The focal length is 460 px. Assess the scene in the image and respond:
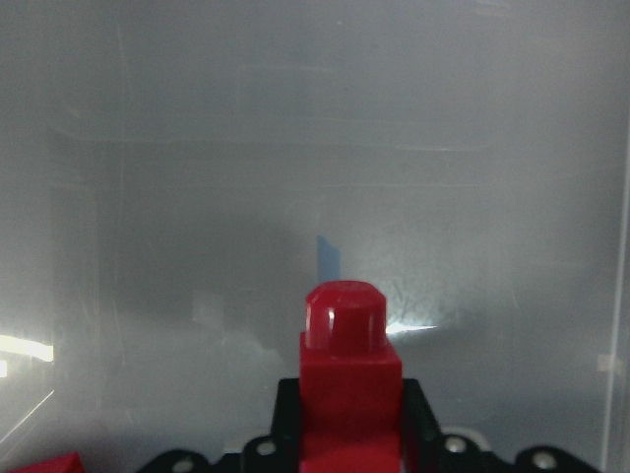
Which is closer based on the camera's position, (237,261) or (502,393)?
(237,261)

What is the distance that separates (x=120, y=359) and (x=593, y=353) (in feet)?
0.718

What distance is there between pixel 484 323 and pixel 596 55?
132 mm

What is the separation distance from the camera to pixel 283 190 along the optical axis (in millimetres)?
194

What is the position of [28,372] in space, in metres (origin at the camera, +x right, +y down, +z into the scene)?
(-0.120, 0.057, 0.187)

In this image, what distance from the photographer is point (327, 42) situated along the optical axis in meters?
0.190

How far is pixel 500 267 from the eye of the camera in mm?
210

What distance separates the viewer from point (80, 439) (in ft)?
0.631

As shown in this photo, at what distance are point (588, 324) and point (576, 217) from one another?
53mm

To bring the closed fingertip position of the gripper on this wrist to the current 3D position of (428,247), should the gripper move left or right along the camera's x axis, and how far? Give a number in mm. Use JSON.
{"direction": "right", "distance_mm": 37}

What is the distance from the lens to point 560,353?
0.218 m

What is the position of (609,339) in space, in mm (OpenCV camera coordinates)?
(142, 50, 221)

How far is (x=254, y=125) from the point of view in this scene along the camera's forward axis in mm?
190

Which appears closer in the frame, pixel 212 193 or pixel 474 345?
pixel 212 193

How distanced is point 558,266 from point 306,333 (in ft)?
0.428

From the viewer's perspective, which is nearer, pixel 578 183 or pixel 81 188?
pixel 81 188

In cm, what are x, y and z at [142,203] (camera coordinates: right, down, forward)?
(-7.3, -1.3, 18.7)

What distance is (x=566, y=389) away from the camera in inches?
8.69

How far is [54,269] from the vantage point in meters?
0.185

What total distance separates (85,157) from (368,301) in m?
0.126

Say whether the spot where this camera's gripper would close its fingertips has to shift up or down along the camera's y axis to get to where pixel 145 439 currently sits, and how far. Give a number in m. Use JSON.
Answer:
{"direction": "down", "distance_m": 0.029}

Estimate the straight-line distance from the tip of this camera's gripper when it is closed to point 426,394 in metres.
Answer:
0.065

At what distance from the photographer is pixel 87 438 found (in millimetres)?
193

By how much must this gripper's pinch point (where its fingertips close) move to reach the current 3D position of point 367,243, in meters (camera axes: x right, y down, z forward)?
(0.010, -0.055, 0.040)

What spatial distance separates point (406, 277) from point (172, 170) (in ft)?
0.362
